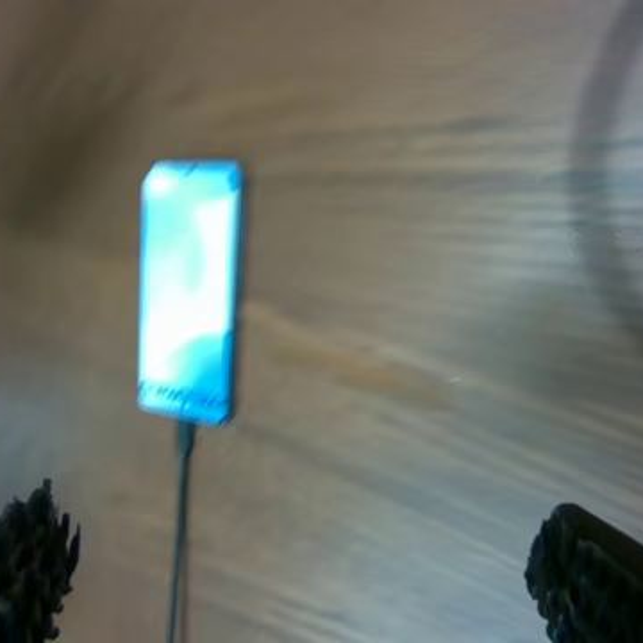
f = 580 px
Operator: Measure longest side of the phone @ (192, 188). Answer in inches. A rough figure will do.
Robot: A ruler laid along the phone @ (192, 188) would read about 6 in.
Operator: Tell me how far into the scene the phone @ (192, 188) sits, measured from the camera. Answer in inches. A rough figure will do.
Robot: The phone @ (192, 188) lies at roughly 14 in from the camera.
